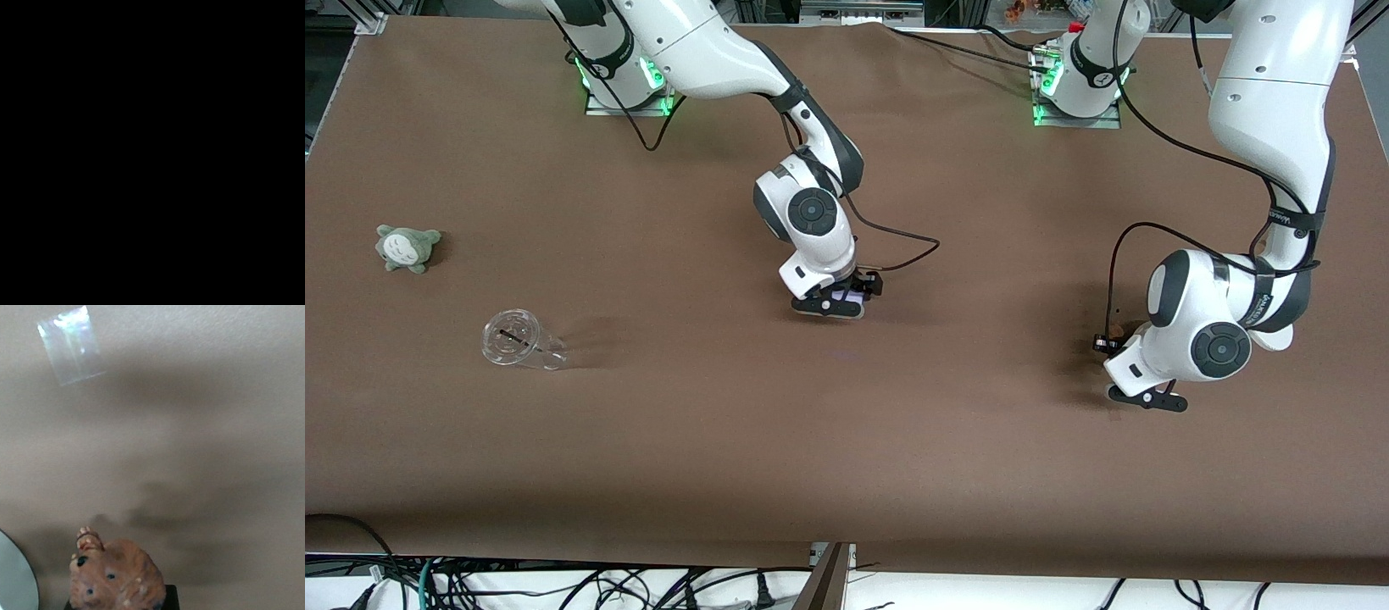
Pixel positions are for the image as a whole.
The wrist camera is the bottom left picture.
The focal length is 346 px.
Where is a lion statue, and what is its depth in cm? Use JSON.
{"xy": [116, 600], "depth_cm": 12.3}
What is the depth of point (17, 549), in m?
0.195
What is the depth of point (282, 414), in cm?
16.2
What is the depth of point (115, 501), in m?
0.183
